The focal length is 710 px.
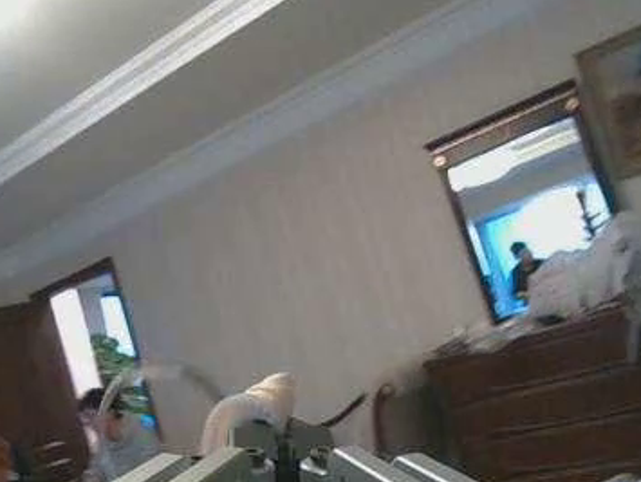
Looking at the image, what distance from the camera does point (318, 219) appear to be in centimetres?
407.4

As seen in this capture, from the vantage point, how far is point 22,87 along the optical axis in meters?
3.167

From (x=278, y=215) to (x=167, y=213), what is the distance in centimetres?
86.4

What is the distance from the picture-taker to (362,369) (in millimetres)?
3973

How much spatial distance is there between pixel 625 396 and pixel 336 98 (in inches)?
82.91

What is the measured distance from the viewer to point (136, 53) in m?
3.242

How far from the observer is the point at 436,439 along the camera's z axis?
11.344ft

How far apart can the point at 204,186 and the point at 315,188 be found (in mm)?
786

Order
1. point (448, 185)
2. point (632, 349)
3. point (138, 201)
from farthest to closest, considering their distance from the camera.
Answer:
point (138, 201), point (448, 185), point (632, 349)

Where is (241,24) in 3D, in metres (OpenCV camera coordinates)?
(-0.346, -0.932, 3.072)

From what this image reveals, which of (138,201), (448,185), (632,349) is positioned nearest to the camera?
(632,349)

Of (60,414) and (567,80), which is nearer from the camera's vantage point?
(567,80)

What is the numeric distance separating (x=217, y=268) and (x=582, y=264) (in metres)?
2.186

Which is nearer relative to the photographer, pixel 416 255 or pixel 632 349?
pixel 632 349

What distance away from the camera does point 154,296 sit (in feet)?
15.381

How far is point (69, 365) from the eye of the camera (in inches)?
204.88

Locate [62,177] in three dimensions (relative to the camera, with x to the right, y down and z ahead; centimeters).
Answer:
(-154.9, -38.1, 412.9)

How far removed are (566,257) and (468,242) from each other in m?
0.529

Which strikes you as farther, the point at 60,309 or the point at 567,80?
the point at 60,309

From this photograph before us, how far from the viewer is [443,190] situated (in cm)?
372.1

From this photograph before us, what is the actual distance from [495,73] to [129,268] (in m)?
2.669

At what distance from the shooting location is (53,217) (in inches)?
190.00

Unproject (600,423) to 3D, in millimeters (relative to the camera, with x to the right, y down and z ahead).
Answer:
(1116, 736, 2930)
